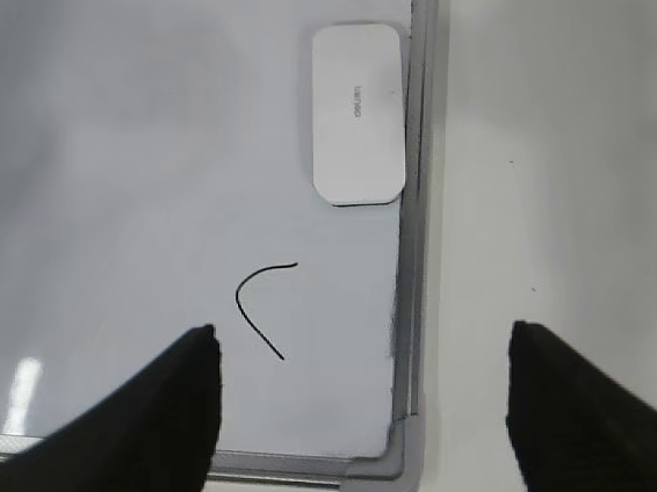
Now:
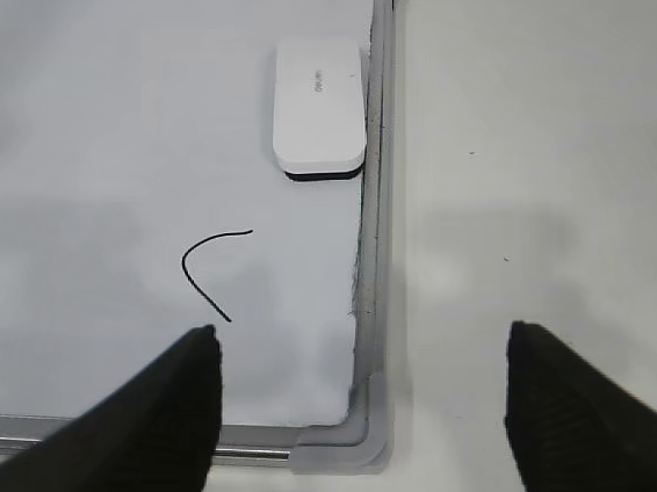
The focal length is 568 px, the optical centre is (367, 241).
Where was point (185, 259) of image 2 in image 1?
[238, 293]
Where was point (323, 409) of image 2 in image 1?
[365, 443]
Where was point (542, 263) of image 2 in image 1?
[567, 298]
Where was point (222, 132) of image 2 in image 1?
[261, 143]
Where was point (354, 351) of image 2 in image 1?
[392, 390]
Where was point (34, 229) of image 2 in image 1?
[99, 256]
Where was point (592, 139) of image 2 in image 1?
[637, 150]
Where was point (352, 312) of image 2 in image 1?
[390, 353]
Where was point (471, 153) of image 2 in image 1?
[510, 166]
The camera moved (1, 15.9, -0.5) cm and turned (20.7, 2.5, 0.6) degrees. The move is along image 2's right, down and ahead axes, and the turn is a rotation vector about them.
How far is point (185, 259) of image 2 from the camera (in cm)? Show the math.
Match in image 1: (238, 293)
Lens distortion: small
With the camera's turn undone = (238, 293) rotated by (-20.7, -2.5, -0.6) degrees = (198, 521)
Disparity in y = 521 - 259 = 262 px
Pixels from centre = 521 - 241 = 280 px
Depth = (focal length * move down - pixels from centre * move ahead) / disparity = (568 * 15.9 - 280 * (-0.5)) / 262 = (9031.2 - (-140)) / 262 = 9171.2 / 262 = 35.0 cm
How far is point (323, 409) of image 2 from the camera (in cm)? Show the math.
Match in image 1: (365, 443)
Lens distortion: small
With the camera's turn undone = (365, 443) rotated by (-20.7, -2.5, -0.6) degrees = (340, 723)
Disparity in y = 723 - 409 = 314 px
Pixels from centre = 723 - 241 = 482 px
Depth = (focal length * move down - pixels from centre * move ahead) / disparity = (568 * 15.9 - 482 * (-0.5)) / 314 = (9031.2 - (-241)) / 314 = 9272.2 / 314 = 29.5 cm
